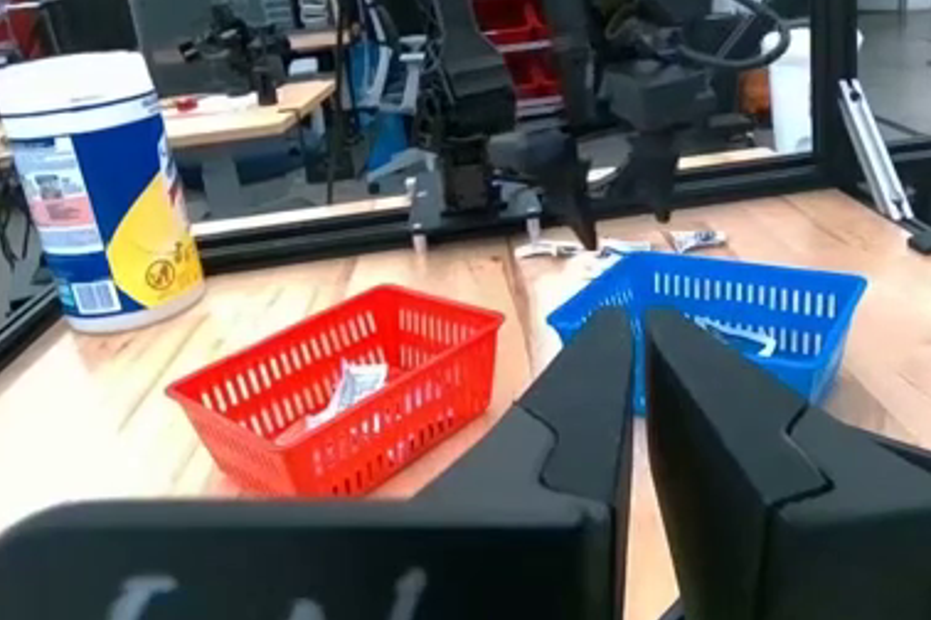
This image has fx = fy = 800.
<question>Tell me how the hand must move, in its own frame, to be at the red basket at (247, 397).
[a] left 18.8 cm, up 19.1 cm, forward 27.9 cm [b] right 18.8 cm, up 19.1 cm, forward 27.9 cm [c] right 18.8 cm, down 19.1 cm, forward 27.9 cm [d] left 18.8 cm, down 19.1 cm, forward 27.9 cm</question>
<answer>d</answer>
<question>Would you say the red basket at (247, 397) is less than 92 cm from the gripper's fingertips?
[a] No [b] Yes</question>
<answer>b</answer>
